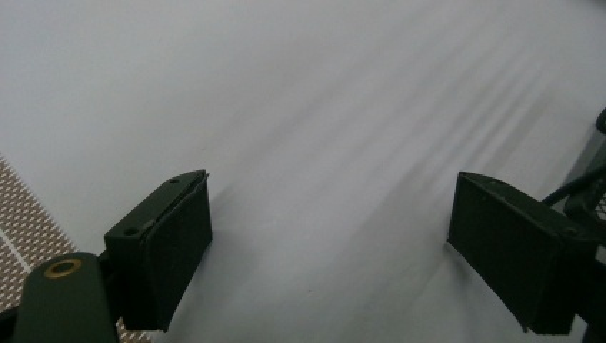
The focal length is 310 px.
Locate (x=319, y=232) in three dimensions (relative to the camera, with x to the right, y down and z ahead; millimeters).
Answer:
(6, 21, 104)

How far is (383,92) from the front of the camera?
0.13m

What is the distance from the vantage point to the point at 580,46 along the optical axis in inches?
5.92

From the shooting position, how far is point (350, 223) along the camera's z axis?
106 mm

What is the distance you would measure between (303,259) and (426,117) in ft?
0.25

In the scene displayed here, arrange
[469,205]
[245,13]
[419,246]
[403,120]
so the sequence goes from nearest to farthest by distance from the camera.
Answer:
1. [469,205]
2. [419,246]
3. [403,120]
4. [245,13]

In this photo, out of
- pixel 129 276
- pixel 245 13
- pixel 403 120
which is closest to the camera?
pixel 129 276

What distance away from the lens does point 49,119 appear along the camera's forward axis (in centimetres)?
11.6

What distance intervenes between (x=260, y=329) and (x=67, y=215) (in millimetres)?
73

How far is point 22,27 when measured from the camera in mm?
134

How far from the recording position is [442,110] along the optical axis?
129 mm

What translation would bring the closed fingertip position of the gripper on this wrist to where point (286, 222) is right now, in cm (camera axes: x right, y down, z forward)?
(-1.6, 1.1, -0.8)

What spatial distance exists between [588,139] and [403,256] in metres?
0.10

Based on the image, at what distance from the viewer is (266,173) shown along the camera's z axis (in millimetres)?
112

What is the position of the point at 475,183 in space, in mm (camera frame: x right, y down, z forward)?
(45, 3, 81)

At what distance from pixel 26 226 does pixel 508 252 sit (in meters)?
0.14

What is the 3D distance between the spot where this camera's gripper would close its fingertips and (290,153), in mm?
20

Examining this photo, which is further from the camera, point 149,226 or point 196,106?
point 196,106

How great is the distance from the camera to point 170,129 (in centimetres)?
11.7

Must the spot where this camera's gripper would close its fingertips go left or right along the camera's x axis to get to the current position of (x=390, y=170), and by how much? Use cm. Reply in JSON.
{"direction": "right", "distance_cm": 2.3}

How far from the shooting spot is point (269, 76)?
5.13 inches

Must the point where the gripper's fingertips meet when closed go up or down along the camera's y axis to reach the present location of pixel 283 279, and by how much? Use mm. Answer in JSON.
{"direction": "down", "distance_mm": 27}

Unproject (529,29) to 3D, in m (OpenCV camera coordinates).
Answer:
(0.114, -0.071, 0.154)

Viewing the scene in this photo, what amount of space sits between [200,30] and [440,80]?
11.0 centimetres

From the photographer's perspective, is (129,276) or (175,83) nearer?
(129,276)

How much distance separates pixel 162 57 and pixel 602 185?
6.77 inches

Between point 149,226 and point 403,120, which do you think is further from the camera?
point 403,120
